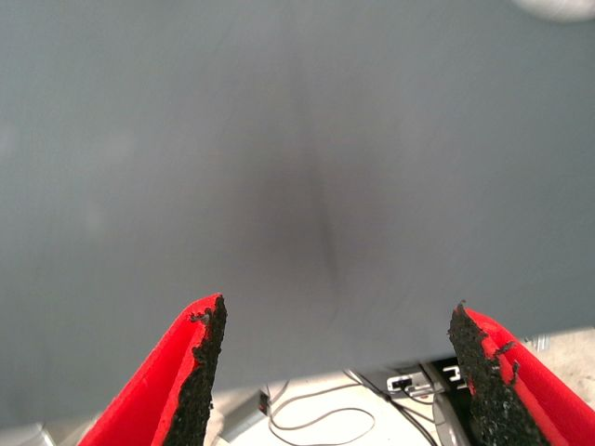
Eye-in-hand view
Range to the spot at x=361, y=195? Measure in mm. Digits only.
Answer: 278
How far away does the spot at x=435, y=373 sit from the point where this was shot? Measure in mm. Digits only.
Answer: 738
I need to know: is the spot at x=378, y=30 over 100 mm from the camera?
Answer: yep
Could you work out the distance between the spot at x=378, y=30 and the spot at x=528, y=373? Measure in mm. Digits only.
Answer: 230
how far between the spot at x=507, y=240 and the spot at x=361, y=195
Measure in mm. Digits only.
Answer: 132
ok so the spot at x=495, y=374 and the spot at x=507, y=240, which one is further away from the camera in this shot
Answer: spot at x=507, y=240
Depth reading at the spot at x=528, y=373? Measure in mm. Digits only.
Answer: 71
